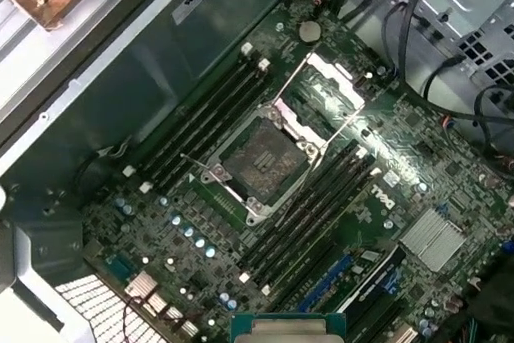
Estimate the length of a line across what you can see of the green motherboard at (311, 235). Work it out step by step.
Real size ≈ 30.5 cm
Edge pixels: (177, 107), (423, 342)
Size in pixels = sqrt((423 - 177)^2 + (342 - 107)^2) = 340 px
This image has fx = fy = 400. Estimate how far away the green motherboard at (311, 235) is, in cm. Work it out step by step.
Depth = focal length * real size / size in pixels = 400 * 30.5 / 340 = 35.9 cm
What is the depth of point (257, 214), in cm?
35.3
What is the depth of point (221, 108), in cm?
35.6
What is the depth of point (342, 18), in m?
0.373
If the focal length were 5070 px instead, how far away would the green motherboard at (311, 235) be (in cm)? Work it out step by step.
Depth = focal length * real size / size in pixels = 5070 * 30.5 / 340 = 454.8 cm
